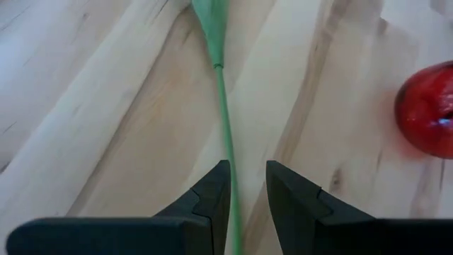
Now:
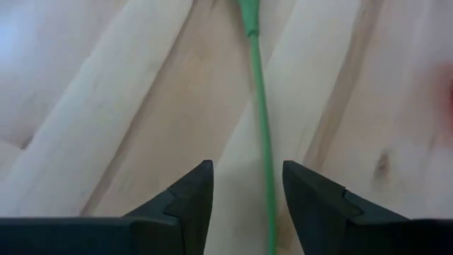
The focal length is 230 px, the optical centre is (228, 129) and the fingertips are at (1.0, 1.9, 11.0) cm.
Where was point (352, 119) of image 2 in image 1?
[309, 138]
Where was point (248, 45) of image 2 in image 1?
[214, 76]
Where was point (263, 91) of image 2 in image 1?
[228, 115]
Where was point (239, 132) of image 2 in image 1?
[206, 152]
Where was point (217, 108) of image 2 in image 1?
[186, 131]
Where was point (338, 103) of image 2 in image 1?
[296, 124]
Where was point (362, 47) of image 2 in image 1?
[316, 77]
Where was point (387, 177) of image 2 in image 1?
[341, 190]
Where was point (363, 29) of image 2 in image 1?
[316, 61]
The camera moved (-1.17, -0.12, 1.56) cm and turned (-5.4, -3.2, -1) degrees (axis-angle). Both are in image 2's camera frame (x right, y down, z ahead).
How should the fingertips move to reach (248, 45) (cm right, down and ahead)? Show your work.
In image 1: (214, 76)
Lens distortion: small
Without the rotation = (214, 76) rotated by (5.4, 3.2, 1) degrees = (228, 53)
Shift in x = 228 - 248 = -20 px
Pixels from centre = 228 - 228 = 0 px
Depth = (focal length · move right - pixels from centre · move ahead) / shift = (230 · (-1.17) - 0 · 1.56) / (-20) = (-269.1 - 0) / (-20) = -269.1 / (-20) = 13.5 cm
Right of the camera = (x - centre x) · depth / focal length = (248 - 228) · 13.5 / 230 = 1.2 cm
Down from the camera = (y - centre y) · depth / focal length = (45 - 129) · 13.5 / 230 = -4.9 cm
Offset = (right, down, depth) - fingertips = (1.2, -4.9, 13.5) - (1.0, 1.9, 11.0) = (0.2, -6.8, 2.5) cm
Between the fingers? no
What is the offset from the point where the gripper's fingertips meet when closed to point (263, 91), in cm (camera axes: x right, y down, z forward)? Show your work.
In image 1: (228, 115)
Lens distortion: small
Without the rotation = (228, 115) rotated by (5.4, 3.2, 1) degrees = (241, 93)
Shift in x = 241 - 263 = -22 px
Pixels from centre = 241 - 228 = 13 px
Depth = (focal length · move right - pixels from centre · move ahead) / shift = (230 · (-1.17) - 13 · 1.56) / (-22) = (-269.1 - 20.28) / (-22) = -289.38 / (-22) = 13.2 cm
Right of the camera = (x - centre x) · depth / focal length = (263 - 228) · 13.2 / 230 = 2.0 cm
Down from the camera = (y - centre y) · depth / focal length = (91 - 129) · 13.2 / 230 = -2.2 cm
Offset = (right, down, depth) - fingertips = (2.0, -2.2, 13.2) - (1.0, 1.9, 11.0) = (1.0, -4.1, 2.2) cm
Between the fingers? no
